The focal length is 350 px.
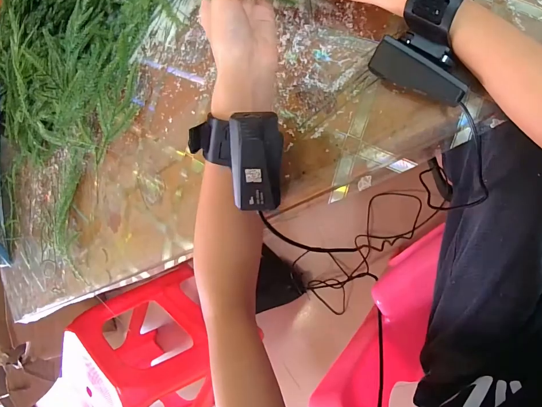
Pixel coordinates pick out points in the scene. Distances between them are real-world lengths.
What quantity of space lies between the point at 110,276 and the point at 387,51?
44.8 centimetres

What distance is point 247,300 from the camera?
0.305 meters

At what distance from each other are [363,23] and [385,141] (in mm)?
104

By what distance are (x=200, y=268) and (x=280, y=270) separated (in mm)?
573

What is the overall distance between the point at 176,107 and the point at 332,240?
1.825ft

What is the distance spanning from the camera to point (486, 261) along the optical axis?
30.8 centimetres

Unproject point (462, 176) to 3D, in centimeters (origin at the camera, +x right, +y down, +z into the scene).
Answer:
(22.6, -2.8, 37.4)

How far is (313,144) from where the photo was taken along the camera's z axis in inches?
11.51

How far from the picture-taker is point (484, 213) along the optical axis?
0.313 metres

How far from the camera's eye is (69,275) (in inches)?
20.62

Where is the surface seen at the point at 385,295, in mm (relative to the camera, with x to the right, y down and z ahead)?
(164, 139, 490)

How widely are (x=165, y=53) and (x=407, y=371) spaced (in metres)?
0.550

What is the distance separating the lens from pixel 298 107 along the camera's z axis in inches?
11.68

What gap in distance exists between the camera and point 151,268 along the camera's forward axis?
1.361 feet

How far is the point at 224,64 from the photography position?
25.1 cm

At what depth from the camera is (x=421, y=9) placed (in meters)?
0.181

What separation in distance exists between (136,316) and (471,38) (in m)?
1.170

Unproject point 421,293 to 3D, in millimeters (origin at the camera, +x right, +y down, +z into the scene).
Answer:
(213, 137, 468)
